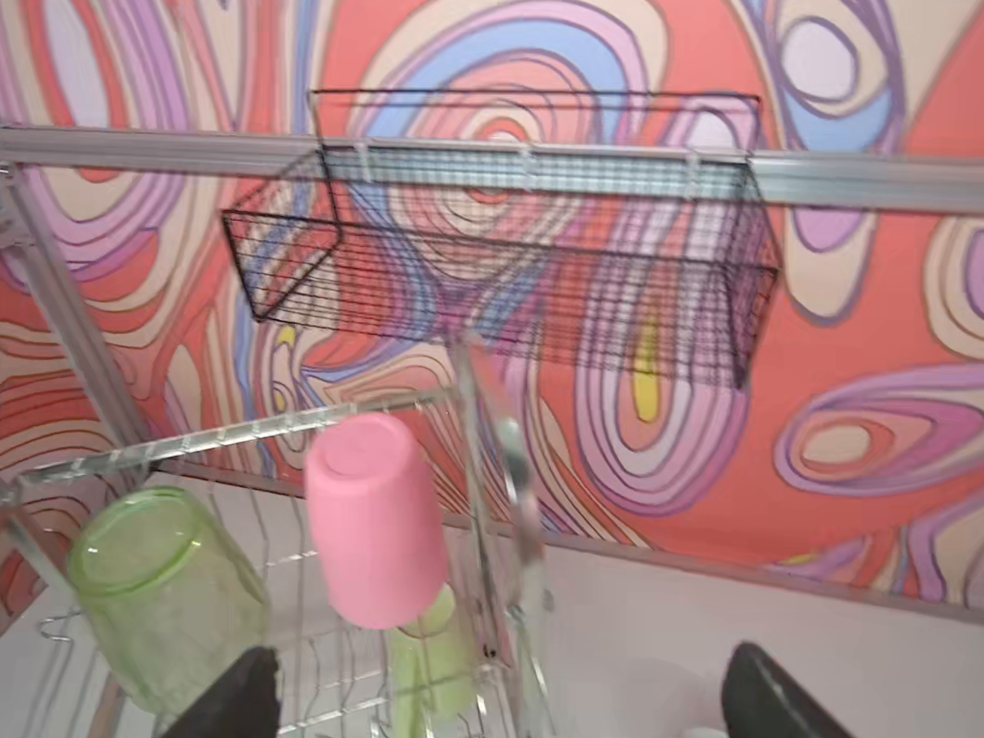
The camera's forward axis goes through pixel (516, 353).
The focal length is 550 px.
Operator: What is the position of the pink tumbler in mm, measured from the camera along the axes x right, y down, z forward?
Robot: (-61, 72, 282)
